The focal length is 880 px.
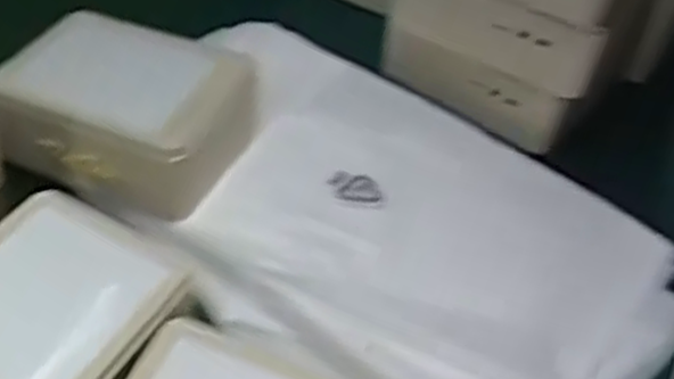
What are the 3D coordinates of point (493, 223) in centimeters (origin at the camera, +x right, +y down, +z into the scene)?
(9.0, 2.0, 53.0)

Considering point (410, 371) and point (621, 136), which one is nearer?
point (410, 371)

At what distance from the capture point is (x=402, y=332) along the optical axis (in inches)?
18.36

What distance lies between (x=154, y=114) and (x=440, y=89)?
0.200 metres

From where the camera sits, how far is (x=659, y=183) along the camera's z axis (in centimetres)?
98.4

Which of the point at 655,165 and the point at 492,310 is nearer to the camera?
the point at 492,310

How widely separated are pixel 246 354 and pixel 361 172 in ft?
0.593

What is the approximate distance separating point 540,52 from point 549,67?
1.2 cm

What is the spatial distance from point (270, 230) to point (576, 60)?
210 mm

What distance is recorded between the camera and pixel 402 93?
615mm

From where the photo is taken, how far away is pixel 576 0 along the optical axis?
515 mm

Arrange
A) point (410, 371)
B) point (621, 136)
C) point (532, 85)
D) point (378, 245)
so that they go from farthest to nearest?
point (621, 136)
point (532, 85)
point (378, 245)
point (410, 371)

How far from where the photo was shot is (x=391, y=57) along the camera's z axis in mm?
611

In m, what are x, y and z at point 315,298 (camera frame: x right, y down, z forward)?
(-0.012, 0.058, 0.471)

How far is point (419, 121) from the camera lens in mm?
594

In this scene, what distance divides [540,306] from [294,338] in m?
0.136

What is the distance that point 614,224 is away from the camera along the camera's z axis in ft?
1.793

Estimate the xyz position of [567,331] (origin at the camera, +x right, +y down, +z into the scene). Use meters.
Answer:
(0.121, 0.075, 0.489)

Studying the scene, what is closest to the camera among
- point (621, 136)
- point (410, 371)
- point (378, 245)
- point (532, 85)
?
point (410, 371)

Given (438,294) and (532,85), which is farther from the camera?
(532,85)

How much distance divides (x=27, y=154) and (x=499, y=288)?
0.286 metres

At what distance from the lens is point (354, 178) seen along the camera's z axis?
547 millimetres

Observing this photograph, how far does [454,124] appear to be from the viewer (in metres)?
0.598
